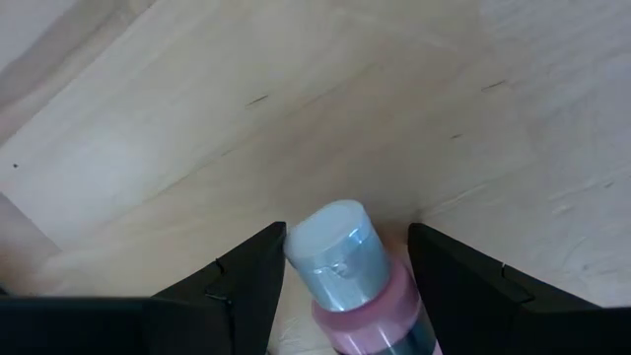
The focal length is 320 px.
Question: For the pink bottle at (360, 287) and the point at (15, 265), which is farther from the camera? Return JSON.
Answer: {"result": "point at (15, 265)"}

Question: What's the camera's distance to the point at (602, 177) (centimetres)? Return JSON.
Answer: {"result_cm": 8.7}

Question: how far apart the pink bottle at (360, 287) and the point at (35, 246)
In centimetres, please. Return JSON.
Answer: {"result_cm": 15.1}

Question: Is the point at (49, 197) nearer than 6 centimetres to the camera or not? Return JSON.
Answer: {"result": false}

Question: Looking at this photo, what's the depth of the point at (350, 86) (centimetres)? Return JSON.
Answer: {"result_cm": 8.8}

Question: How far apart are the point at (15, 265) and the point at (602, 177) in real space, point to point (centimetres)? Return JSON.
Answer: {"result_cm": 23.8}

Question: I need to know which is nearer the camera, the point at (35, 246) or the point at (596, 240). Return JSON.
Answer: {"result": "point at (596, 240)"}

